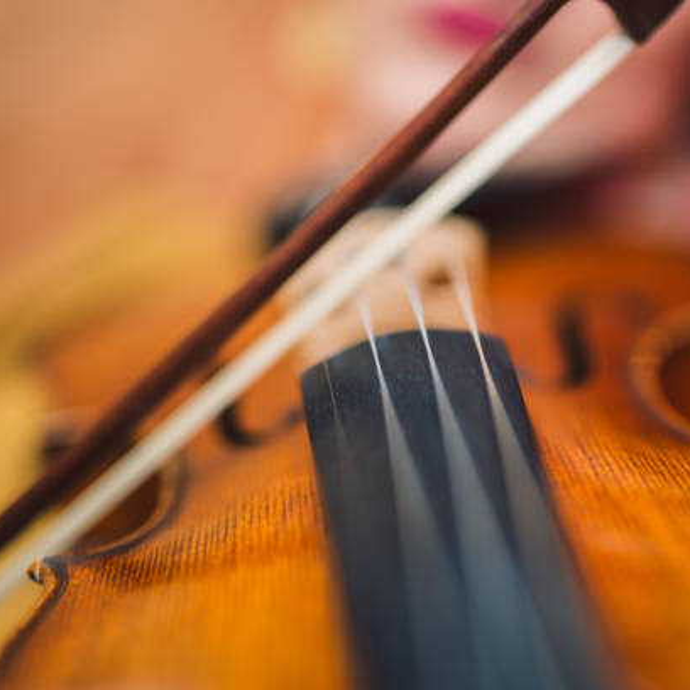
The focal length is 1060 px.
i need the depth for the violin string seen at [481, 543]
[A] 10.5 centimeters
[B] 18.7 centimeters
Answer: B
